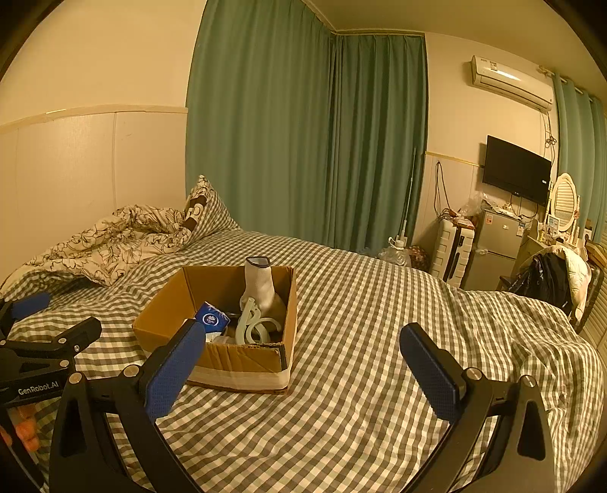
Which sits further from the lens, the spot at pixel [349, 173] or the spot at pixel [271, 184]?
The spot at pixel [349, 173], I'd say.
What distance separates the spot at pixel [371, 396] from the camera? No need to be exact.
280 mm, roughly.
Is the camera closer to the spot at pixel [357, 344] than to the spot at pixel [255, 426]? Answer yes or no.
no
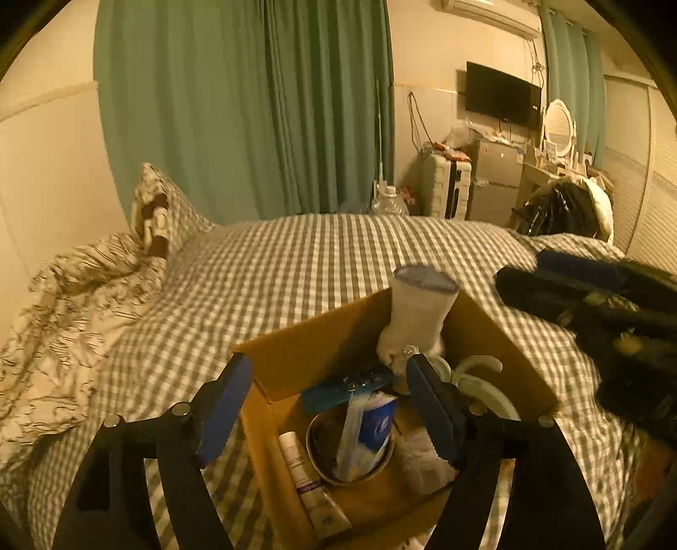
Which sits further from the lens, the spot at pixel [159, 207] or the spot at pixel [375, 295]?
The spot at pixel [159, 207], I'd say.
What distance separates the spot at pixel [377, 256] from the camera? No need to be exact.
430 mm, roughly.
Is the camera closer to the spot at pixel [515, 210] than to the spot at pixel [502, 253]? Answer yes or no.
no
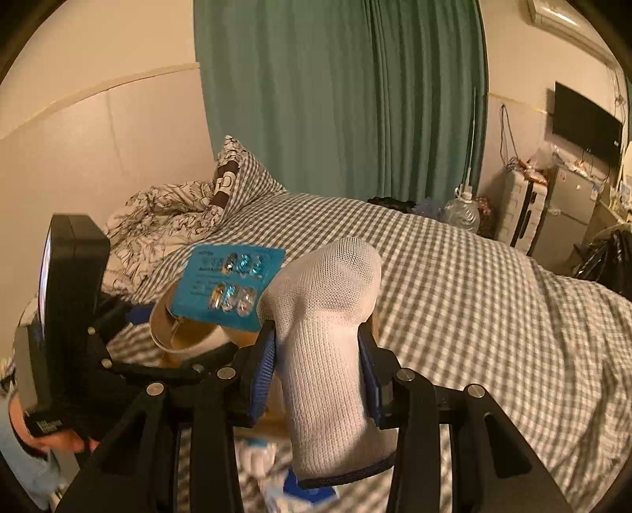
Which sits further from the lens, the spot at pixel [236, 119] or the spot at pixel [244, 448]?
The spot at pixel [236, 119], I'd say.
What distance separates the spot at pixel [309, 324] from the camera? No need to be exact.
106 mm, roughly.
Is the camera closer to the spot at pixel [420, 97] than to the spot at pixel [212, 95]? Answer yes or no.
no
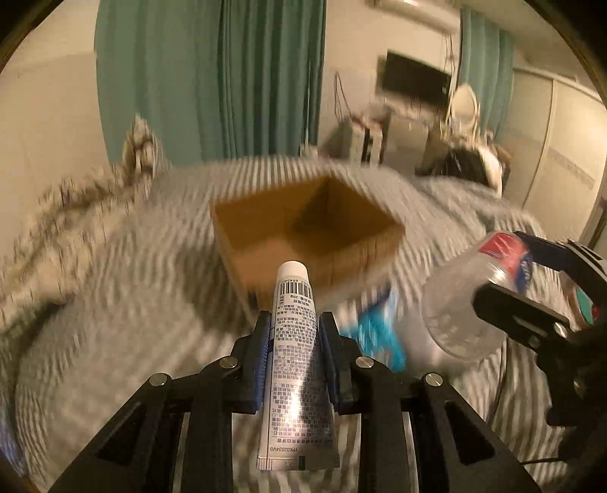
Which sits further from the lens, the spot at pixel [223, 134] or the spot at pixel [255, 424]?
The spot at pixel [223, 134], I'd say.
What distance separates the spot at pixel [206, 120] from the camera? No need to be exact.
1517 mm, roughly.
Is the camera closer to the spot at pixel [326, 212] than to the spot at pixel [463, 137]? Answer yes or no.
yes
